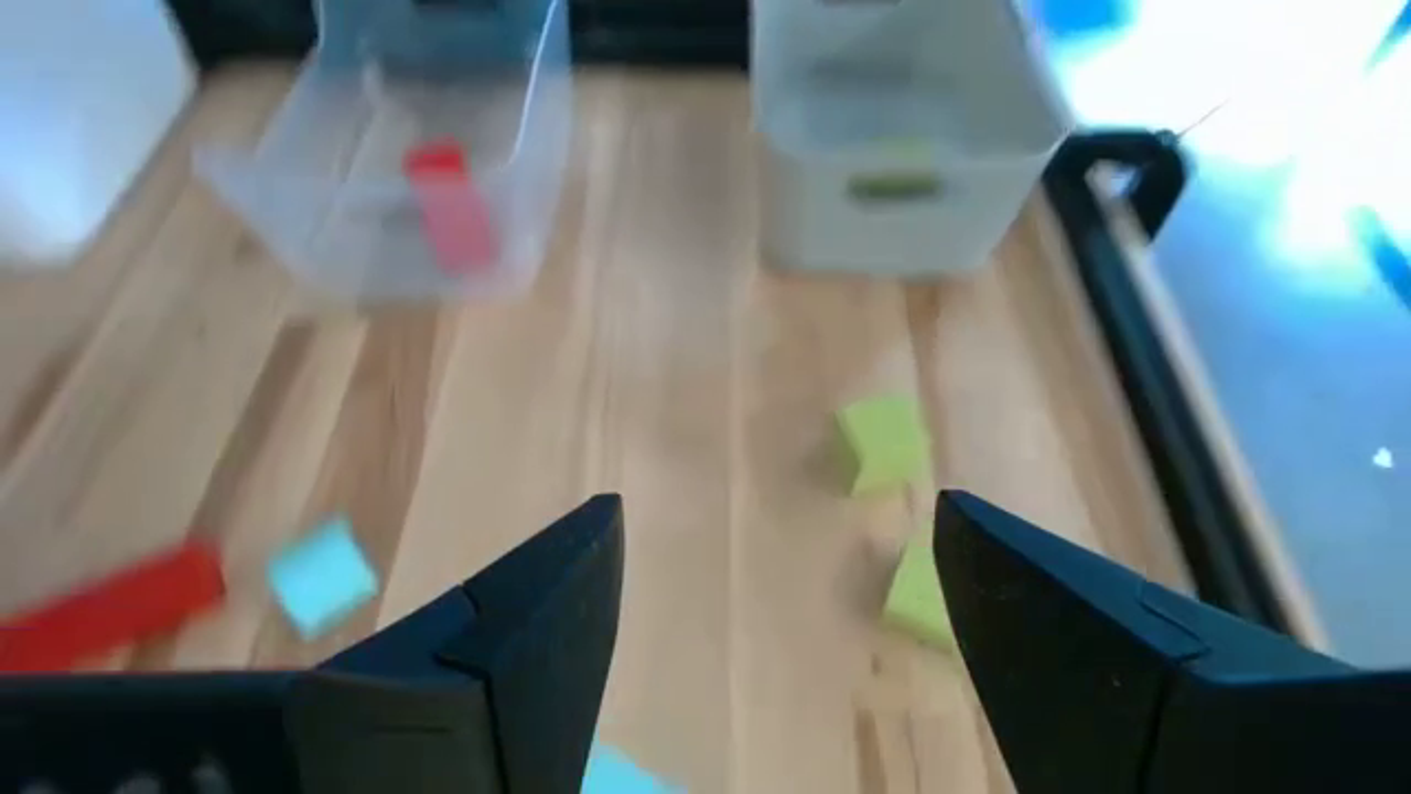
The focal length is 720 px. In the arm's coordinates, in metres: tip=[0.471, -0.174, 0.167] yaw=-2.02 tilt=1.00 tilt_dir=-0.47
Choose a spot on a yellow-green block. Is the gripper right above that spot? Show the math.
Yellow-green block: at (913, 614)
Spot straight below the gripper: (732, 750)
Offset right in the image ≈ 0.067 m
Offset up in the image ≈ 0.043 m
Image right, in the arm's axes = (cos(yaw), sin(yaw)) = (cos(-2.02), sin(-2.02)) = (-0.434, -0.901)
Image up, in the arm's axes = (-sin(yaw), cos(yaw)) = (0.901, -0.434)
Move = offset right · image right + offset up · image up = 0.067 · (-0.434, -0.901) + 0.043 · (0.901, -0.434) = (0.010, -0.079) m
Target = tip + move = (0.471, -0.174) + (0.010, -0.079) = (0.481, -0.253) m
Distance to move = √(0.010² + (-0.079)²) = 0.080 m
Lined up (within 0.02 m)? 0.080 ≥ 0.02, so no
